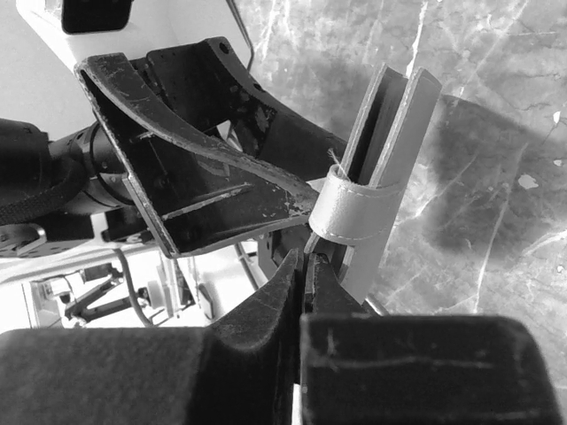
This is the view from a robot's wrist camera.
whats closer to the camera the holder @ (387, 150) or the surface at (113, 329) surface at (113, 329)
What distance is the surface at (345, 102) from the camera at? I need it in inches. 10.3
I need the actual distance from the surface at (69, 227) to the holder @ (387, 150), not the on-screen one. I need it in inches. 10.1
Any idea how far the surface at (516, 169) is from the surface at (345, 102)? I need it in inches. 5.3
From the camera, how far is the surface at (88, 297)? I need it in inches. 48.8
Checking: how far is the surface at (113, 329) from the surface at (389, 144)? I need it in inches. 4.1
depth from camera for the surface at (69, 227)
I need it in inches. 11.6
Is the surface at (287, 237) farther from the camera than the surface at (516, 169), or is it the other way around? surface at (287, 237)
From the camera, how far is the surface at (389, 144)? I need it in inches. 4.8
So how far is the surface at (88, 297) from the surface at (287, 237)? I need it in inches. 41.7
